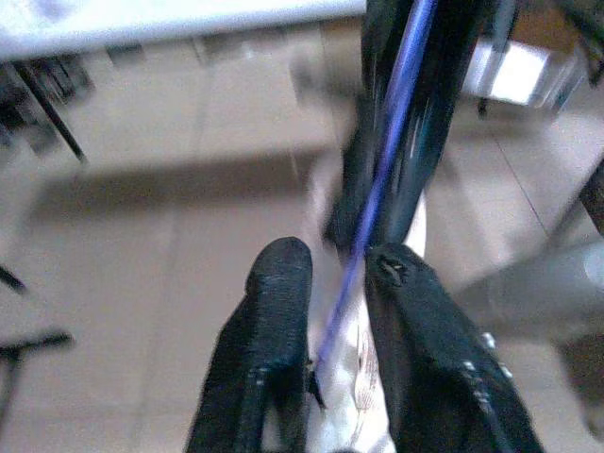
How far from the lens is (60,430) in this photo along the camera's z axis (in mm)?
876

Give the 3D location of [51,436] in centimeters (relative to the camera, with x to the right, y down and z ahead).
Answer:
(-57.1, 46.2, 87.2)

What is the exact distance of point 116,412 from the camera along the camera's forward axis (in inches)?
34.98

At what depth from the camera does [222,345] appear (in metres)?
0.06

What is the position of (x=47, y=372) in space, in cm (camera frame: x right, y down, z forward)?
(-63.2, 34.5, 94.7)

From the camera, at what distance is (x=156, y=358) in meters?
0.94

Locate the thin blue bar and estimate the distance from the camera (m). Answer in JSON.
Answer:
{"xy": [392, 142], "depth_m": 0.104}

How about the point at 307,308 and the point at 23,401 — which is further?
the point at 23,401

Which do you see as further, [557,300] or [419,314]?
[557,300]

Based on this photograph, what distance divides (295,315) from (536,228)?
1.21m

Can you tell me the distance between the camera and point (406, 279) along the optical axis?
76 mm

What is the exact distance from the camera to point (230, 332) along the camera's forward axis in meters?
0.07

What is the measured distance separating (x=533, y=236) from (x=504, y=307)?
706mm

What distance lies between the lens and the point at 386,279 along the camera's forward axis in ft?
0.26

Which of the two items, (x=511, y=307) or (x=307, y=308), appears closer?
(x=307, y=308)

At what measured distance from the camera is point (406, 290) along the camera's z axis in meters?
0.07

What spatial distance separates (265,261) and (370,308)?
2.7cm

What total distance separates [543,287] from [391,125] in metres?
0.42
